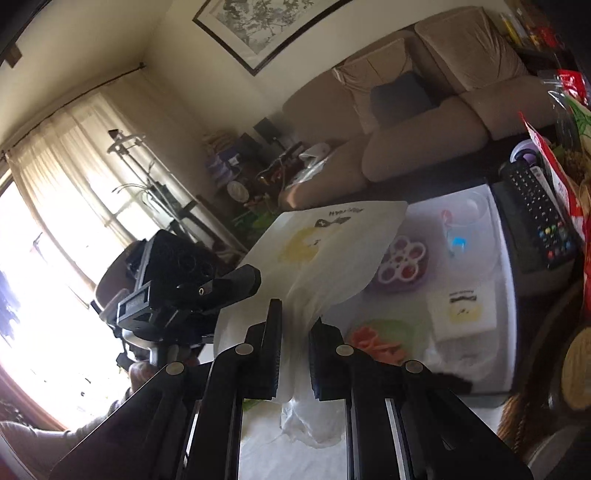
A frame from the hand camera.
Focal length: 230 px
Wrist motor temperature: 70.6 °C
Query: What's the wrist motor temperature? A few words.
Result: 70.6 °C
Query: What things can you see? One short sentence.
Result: I can see a sofa with cushions, a framed picture, curtains, a remote control, a white tray of small items, and a translucent bag at the gripper.
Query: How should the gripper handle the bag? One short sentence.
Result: Pinch the thin bag gently and lift it slowly so it doesn't tear or spill.
Query: The point at (462,350) vs the beige sofa at (425,122): is the first one nearer the camera?
Result: yep
Query: What is the depth value of the point at (182,141)? Report lengths in inches.
Result: 76.0 in
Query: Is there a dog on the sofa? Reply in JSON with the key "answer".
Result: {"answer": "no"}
